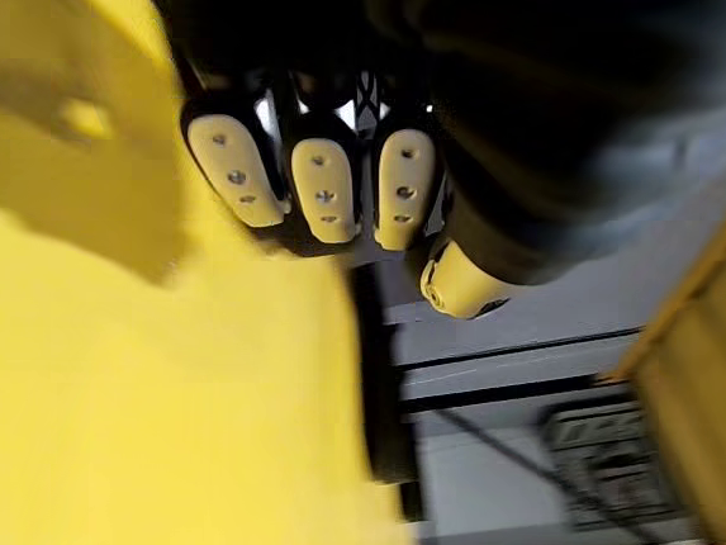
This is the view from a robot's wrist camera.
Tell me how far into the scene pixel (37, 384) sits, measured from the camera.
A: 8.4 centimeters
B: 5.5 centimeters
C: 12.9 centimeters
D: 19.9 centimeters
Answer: A
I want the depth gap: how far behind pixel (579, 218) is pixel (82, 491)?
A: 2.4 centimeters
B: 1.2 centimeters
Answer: A
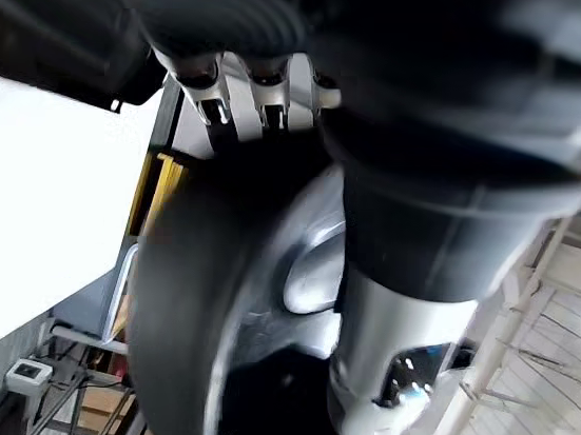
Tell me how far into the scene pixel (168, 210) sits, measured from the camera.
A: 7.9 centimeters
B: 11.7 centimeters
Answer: B
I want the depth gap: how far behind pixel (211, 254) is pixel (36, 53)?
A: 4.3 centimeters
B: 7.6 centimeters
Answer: B
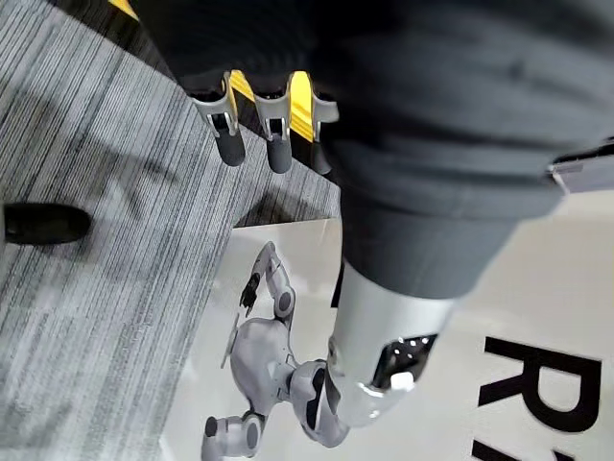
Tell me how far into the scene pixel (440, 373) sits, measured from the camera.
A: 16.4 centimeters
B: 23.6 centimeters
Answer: B
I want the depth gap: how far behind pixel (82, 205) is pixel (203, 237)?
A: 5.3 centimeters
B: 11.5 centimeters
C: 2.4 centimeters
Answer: B
